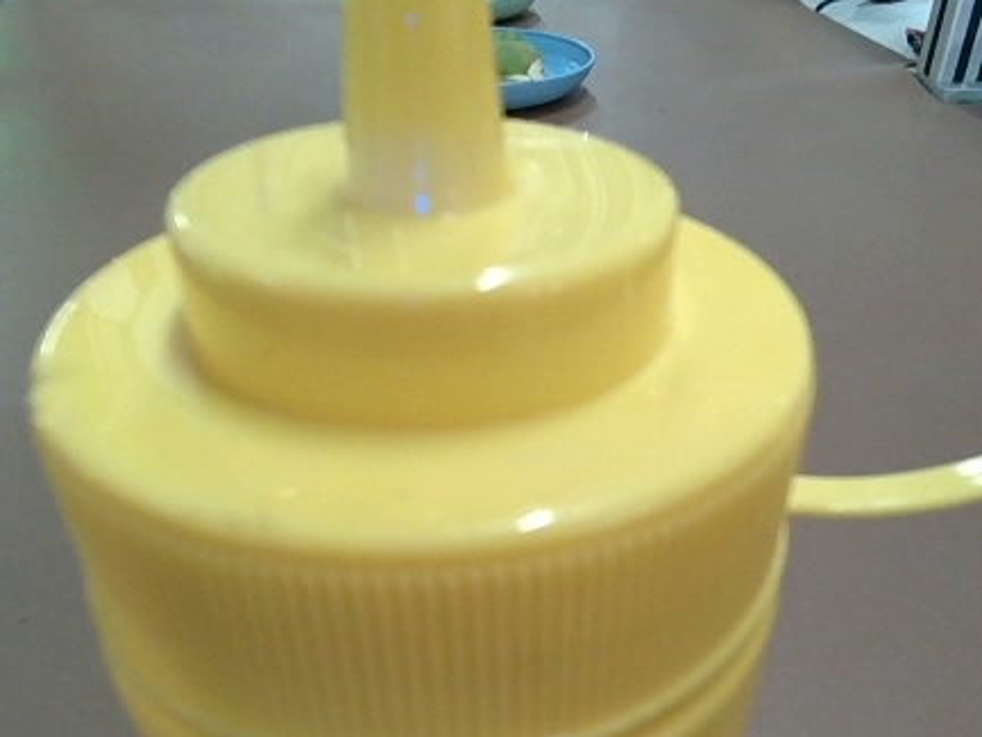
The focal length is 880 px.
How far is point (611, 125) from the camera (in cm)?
64.5
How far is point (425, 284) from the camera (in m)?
0.061
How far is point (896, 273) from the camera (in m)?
0.452
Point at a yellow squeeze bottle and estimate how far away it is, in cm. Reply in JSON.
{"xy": [420, 443], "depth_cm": 6.4}
